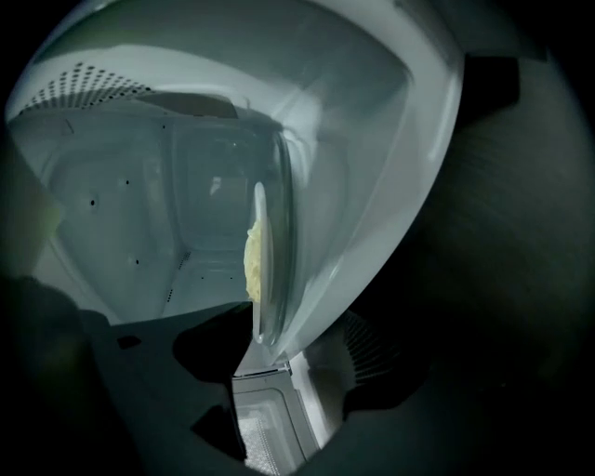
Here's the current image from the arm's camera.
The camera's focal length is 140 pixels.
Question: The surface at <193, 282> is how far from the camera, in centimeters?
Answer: 24.6cm

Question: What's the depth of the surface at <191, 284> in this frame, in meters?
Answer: 0.240m

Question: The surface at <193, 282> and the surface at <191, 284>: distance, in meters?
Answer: 0.008m

